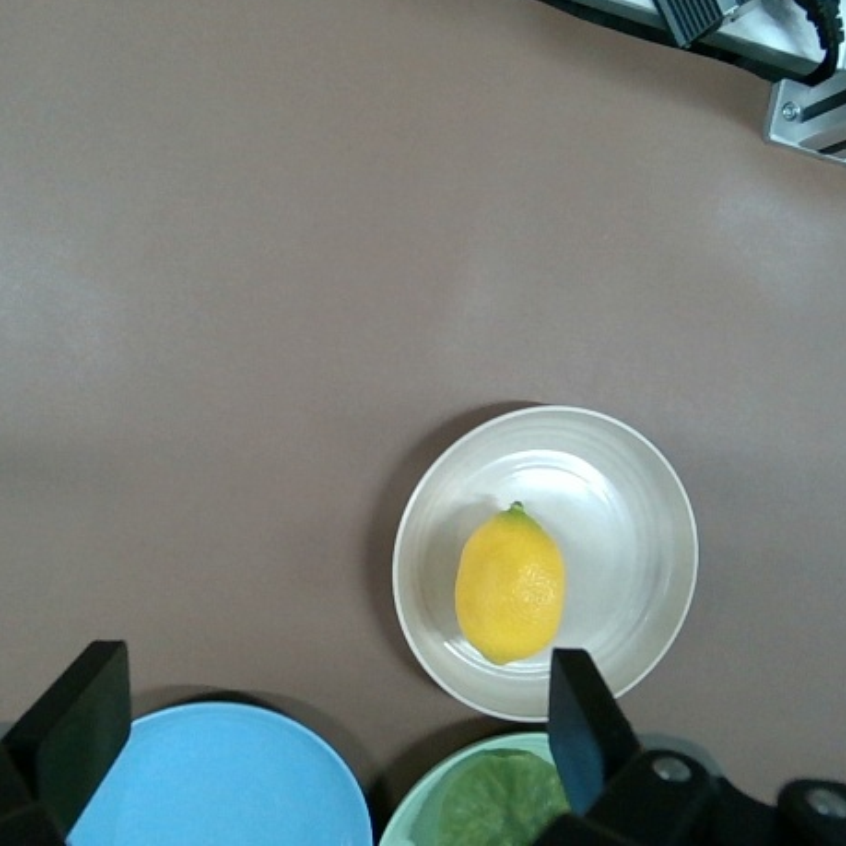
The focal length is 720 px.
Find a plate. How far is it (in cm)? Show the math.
Position in the image: (590, 478)
Opposite edges: (397, 607), (692, 514)
Span in pixels = sqrt((692 - 397)^2 + (607 - 514)^2) = 309 px
Physical span: about 19.5 cm
Depth = focal length * physical span / span in pixels = 720 * 19.5 / 309 = 45.4 cm
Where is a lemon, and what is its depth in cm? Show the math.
Position in the image: (509, 592)
Opposite edges: (466, 541), (553, 636)
Span in pixels = sqrt((553 - 466)^2 + (636 - 541)^2) = 129 px
Physical span: about 7.1 cm
Depth = focal length * physical span / span in pixels = 720 * 7.1 / 129 = 39.6 cm
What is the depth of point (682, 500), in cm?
44.6
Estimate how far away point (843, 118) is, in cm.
42.4
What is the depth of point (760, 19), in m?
0.44
